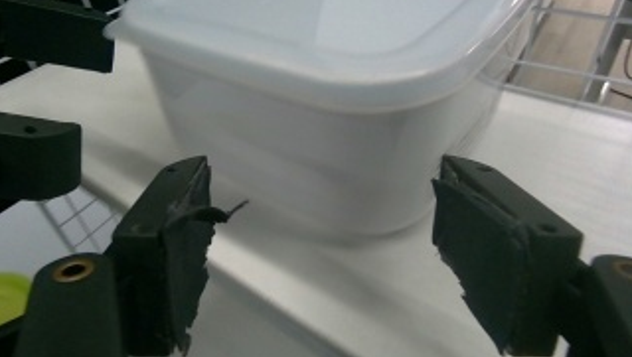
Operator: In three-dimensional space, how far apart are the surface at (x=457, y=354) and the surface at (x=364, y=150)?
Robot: 2.3 inches
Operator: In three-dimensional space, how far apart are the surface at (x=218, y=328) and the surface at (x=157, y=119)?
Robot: 7.4 inches
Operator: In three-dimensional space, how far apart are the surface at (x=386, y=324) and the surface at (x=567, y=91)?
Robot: 69.2 inches
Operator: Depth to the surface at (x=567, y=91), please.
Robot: 62.9 inches
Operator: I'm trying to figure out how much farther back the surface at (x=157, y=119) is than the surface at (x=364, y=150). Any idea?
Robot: 3.4 inches
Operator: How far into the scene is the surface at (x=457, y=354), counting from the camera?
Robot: 4.5 inches
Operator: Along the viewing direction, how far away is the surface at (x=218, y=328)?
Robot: 12.8 inches
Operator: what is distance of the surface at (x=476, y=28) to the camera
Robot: 4.6 inches
